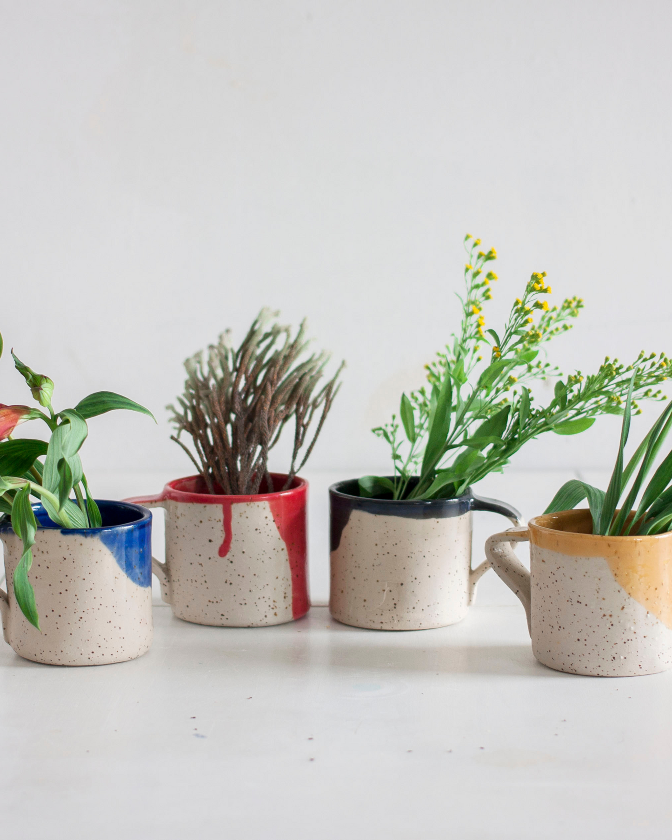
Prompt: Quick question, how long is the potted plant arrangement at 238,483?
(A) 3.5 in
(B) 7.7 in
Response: B

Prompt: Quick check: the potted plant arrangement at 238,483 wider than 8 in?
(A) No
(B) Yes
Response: A

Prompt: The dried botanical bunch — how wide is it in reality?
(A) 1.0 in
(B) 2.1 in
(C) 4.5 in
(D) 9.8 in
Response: C

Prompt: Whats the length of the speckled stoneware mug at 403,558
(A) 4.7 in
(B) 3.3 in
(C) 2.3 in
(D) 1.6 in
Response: A

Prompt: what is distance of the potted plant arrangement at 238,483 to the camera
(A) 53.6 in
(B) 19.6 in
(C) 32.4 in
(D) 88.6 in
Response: C

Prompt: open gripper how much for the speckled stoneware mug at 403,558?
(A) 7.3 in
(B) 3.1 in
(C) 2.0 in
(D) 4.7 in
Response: B

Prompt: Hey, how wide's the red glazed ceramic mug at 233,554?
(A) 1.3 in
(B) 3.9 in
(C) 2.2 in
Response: B

